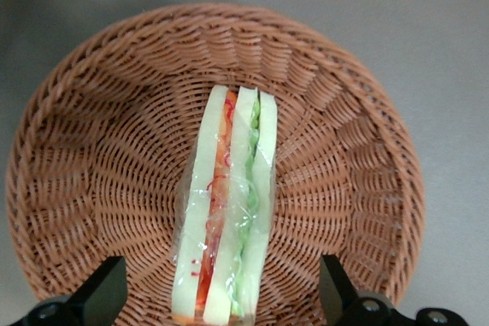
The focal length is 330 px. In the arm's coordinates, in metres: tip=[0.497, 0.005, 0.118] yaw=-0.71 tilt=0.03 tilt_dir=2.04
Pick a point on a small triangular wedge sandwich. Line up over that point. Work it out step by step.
Small triangular wedge sandwich: pixel (225, 210)
Spot straight below the gripper: (246, 236)
Error right in the picture ≈ -0.013 m
Error up in the picture ≈ 0.015 m
Picture right, in the arm's axes = (cos(yaw), sin(yaw)) = (cos(-0.71), sin(-0.71)) = (0.758, -0.652)
Picture up, in the arm's axes = (-sin(yaw), cos(yaw)) = (0.652, 0.758)
Move = error right × picture right + error up × picture up = -0.013 × (0.758, -0.652) + 0.015 × (0.652, 0.758) = (0.000, 0.020) m
New position = tip + move = (0.497, 0.005) + (0.000, 0.020) = (0.497, 0.025) m
Length of the move = √(0.000² + 0.020²) = 0.02000 m
Lined up to begin with (within 0.02 m)? 0.02000 ≥ 0.02, so no
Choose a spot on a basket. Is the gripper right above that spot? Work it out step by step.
Basket: pixel (349, 160)
Spot straight below the gripper: (246, 236)
Error right in the picture ≈ 0.076 m
Error up in the picture ≈ 0.031 m
Picture right, in the arm's axes = (cos(yaw), sin(yaw)) = (cos(-0.71), sin(-0.71)) = (0.758, -0.652)
Picture up, in the arm's axes = (-sin(yaw), cos(yaw)) = (0.652, 0.758)
Move = error right × picture right + error up × picture up = 0.076 × (0.758, -0.652) + 0.031 × (0.652, 0.758) = (0.078, -0.026) m
New position = tip + move = (0.497, 0.005) + (0.078, -0.026) = (0.575, -0.021) m
Length of the move = √(0.078² + (-0.026)²) = 0.082 m
Lined up (within 0.02 m)? 0.082 ≥ 0.02, so no
